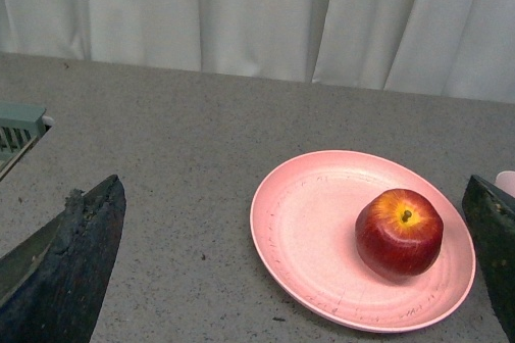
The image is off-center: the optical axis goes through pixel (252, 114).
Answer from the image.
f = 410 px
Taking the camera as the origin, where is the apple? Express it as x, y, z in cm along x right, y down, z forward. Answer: (13.2, 10.5, 36.2)
